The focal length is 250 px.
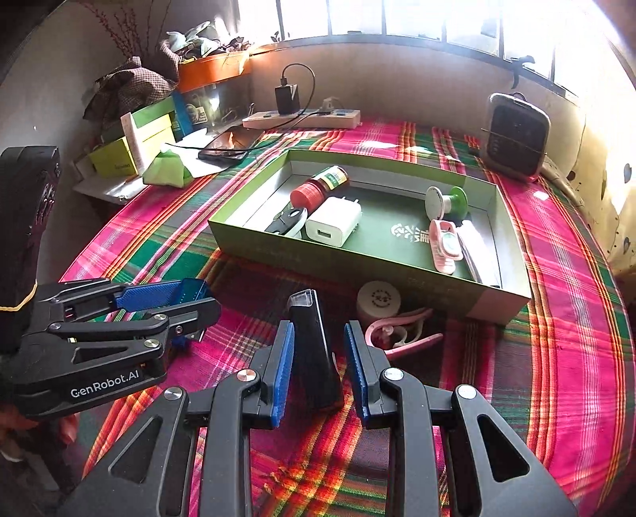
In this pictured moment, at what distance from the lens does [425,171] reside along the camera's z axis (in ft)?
0.725

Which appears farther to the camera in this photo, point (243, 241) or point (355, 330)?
point (243, 241)

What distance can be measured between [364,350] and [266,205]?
19.3cm

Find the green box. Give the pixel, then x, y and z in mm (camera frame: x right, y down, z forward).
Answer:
[278,255], at (-27, -8, 173)

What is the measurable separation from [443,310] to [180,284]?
190mm

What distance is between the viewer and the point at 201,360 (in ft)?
0.461

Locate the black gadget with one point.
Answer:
(316, 354)

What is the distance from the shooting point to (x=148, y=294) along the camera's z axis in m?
0.143

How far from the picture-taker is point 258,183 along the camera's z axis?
0.750ft

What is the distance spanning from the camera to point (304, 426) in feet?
0.366

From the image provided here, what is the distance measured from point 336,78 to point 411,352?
62.2 cm

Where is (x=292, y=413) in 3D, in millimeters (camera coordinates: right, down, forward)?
(-13, 80, 117)

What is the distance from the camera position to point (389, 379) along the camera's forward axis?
7.6 cm

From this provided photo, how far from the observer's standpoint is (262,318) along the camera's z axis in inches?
6.31

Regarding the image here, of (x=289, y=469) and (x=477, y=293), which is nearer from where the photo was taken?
(x=289, y=469)

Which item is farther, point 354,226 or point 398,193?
point 398,193

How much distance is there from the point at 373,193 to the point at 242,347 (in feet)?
0.640

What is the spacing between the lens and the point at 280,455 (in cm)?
10.0

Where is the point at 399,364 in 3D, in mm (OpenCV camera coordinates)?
(49, 58, 131)
